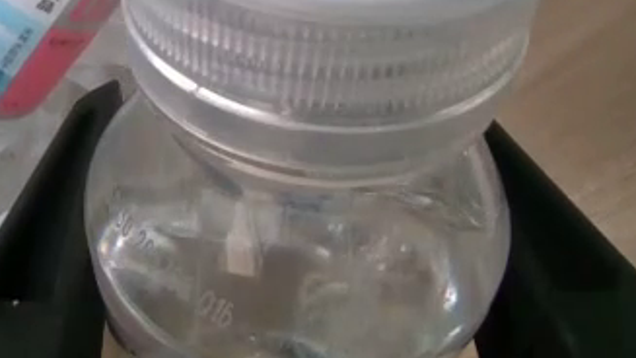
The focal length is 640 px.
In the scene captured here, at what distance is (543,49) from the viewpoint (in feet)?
1.116

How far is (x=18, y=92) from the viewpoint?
218mm

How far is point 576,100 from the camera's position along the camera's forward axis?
1.134ft

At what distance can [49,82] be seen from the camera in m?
0.225

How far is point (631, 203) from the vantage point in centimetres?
34.9

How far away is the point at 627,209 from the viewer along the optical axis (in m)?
0.352

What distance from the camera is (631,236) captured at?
0.354 metres
